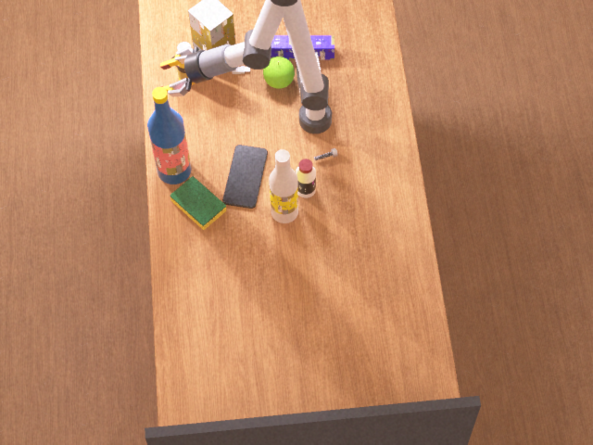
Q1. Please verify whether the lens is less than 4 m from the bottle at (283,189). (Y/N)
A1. Y.

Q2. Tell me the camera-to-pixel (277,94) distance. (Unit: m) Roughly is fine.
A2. About 2.9 m.

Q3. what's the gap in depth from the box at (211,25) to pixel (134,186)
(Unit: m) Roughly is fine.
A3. About 1.0 m.

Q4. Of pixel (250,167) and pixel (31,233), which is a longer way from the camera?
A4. Pixel (31,233).

